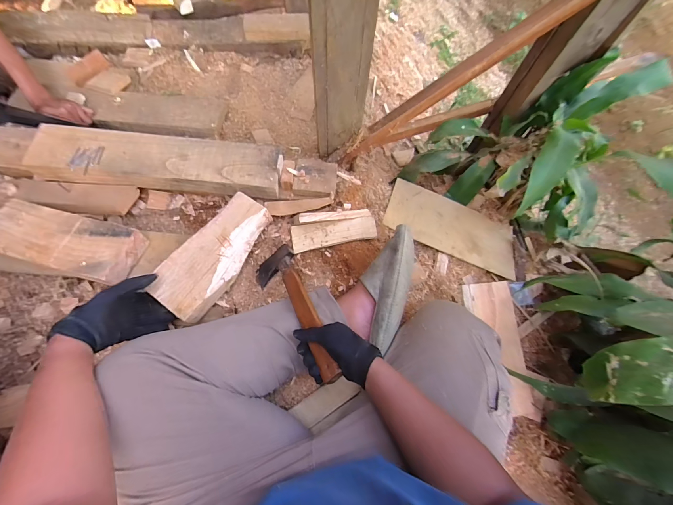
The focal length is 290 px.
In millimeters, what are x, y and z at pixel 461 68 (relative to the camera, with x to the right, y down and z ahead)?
(267, -391, 609)

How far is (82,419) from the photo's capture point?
1.152 feet

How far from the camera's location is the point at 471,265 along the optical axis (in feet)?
2.63

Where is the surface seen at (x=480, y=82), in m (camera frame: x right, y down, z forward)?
(1.050, -1.237, 2.084)

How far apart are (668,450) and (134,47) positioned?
62.92 inches

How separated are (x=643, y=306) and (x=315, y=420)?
622 millimetres

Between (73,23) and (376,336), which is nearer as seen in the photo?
(376,336)

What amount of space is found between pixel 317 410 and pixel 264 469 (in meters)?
0.18

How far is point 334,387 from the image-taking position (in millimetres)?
598

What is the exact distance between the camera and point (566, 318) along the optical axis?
0.81 m

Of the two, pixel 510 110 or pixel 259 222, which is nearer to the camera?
pixel 259 222

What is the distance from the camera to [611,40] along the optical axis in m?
0.67

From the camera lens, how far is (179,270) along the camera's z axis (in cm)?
57.5

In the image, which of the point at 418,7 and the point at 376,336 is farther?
the point at 418,7

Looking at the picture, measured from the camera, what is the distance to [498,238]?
881 mm

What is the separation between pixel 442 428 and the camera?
16.14 inches

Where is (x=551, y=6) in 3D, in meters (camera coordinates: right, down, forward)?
(0.397, -0.453, 0.529)

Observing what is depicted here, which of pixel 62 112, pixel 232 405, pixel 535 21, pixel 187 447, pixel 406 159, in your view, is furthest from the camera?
pixel 406 159

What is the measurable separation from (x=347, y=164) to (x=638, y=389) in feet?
2.39

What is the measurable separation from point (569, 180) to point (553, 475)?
744 millimetres

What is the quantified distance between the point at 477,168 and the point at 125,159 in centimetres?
95.4

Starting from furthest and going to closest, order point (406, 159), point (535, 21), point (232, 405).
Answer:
point (406, 159) > point (535, 21) > point (232, 405)

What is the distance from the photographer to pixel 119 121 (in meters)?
0.80
